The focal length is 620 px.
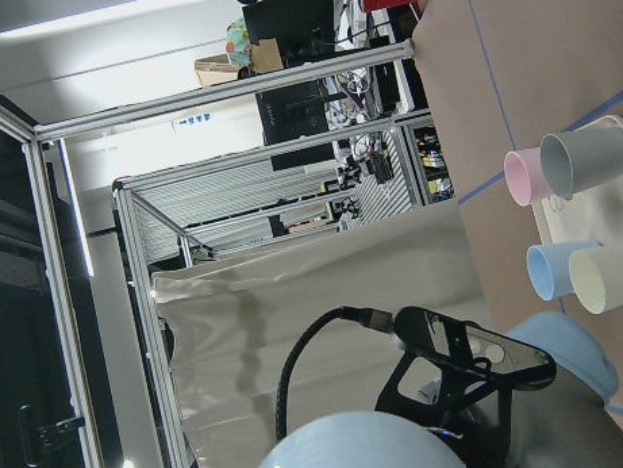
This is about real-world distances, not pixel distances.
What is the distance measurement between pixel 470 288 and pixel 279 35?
1.116 meters

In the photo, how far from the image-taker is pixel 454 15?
3.805 ft

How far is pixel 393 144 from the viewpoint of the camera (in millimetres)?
2091

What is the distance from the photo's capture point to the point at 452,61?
48.80 inches

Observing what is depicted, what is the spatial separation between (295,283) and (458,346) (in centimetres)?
156.1

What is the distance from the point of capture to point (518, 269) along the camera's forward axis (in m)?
1.165

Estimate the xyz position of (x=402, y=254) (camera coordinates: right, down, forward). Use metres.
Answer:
(0.284, 0.066, 1.967)

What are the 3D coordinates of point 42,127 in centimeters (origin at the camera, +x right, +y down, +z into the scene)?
(-61.5, -24.3, 141.7)

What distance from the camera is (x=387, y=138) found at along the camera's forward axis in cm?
214.2

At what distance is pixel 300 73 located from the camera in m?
1.440

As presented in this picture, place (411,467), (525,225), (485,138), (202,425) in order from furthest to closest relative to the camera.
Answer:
1. (202,425)
2. (485,138)
3. (525,225)
4. (411,467)

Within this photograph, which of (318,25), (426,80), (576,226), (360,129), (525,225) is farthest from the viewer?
(318,25)

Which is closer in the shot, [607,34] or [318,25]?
[607,34]

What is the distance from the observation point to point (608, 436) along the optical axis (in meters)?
0.442

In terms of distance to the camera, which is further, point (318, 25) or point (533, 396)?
point (318, 25)

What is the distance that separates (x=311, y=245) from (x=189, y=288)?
0.409 meters

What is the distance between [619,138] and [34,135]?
1.205 m

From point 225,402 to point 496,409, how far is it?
163.6 cm

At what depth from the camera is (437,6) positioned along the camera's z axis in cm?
123.9

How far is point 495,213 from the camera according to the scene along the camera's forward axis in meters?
1.212

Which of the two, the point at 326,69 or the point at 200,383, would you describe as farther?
the point at 200,383

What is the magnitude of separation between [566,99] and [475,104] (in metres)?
0.347

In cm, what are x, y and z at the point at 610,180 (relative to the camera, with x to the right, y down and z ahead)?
(34.3, -6.1, 72.1)
